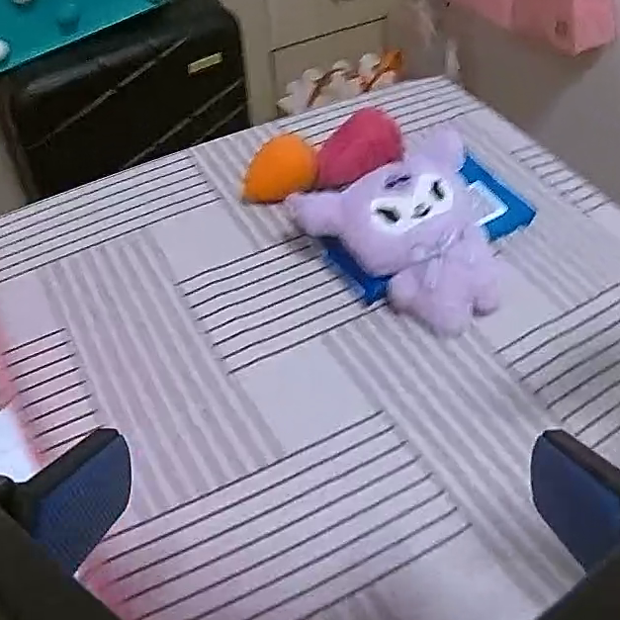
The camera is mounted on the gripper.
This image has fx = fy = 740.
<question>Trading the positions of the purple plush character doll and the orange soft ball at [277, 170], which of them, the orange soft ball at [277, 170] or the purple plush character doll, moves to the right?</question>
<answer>The orange soft ball</answer>
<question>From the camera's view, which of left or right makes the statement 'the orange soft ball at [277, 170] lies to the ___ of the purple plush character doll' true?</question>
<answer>Left</answer>
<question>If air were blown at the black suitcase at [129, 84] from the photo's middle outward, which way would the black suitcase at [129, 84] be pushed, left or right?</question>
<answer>Left</answer>
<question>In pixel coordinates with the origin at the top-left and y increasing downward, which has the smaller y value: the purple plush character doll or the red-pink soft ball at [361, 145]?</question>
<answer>The red-pink soft ball</answer>
